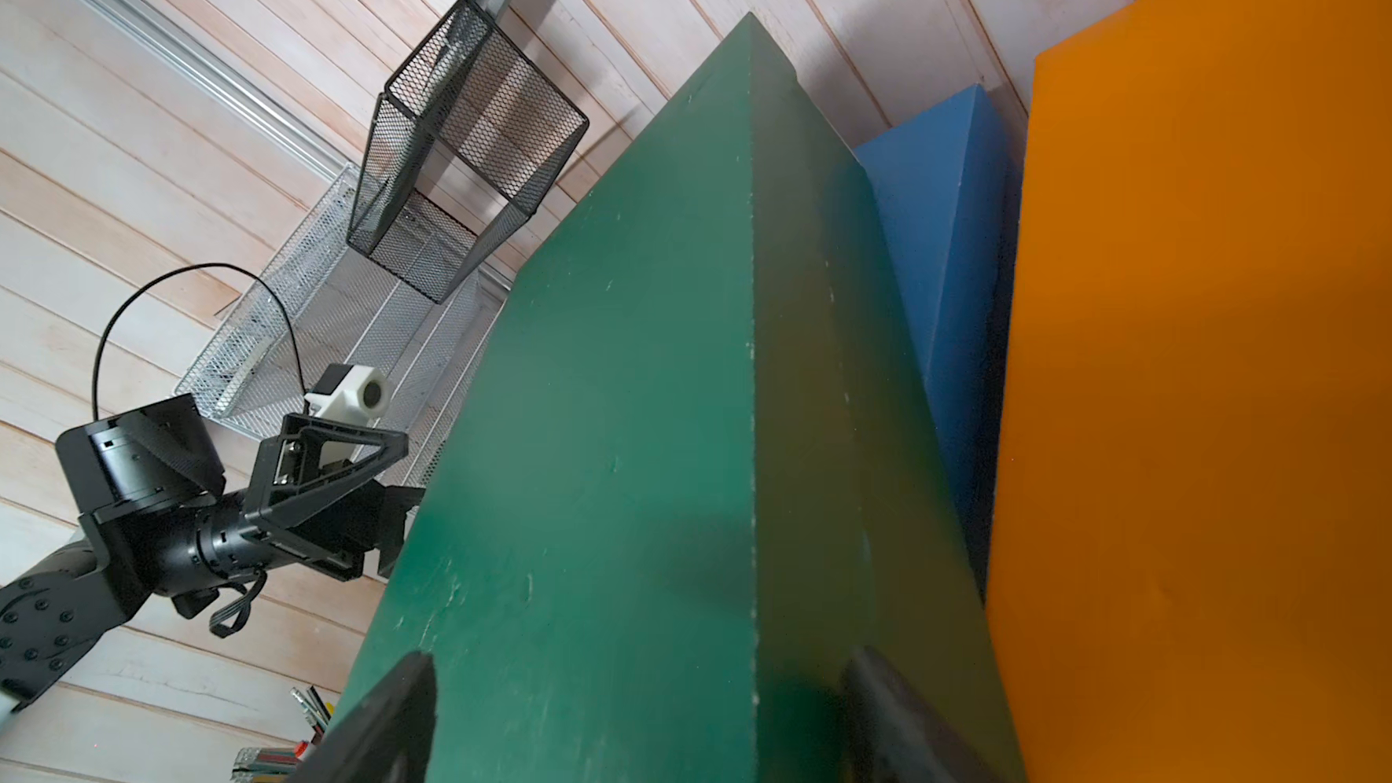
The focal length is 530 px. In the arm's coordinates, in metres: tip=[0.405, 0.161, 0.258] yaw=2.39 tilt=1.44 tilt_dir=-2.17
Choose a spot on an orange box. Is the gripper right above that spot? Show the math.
Orange box: at (1210, 578)
Spot straight below the gripper: (683, 698)
Error right in the picture ≈ 0.082 m
Error up in the picture ≈ 0.038 m
Picture right, in the arm's axes = (cos(yaw), sin(yaw)) = (cos(2.39), sin(2.39)) = (-0.731, 0.683)
Picture up, in the arm's axes = (-sin(yaw), cos(yaw)) = (-0.683, -0.731)
Move = error right × picture right + error up × picture up = 0.082 × (-0.731, 0.683) + 0.038 × (-0.683, -0.731) = (-0.086, 0.028) m
Goal = tip + move = (0.405, 0.161) + (-0.086, 0.028) = (0.319, 0.189) m
Length of the move = √((-0.086)² + 0.028²) = 0.090 m
Lined up (within 0.02 m)? 0.090 ≥ 0.02, so no
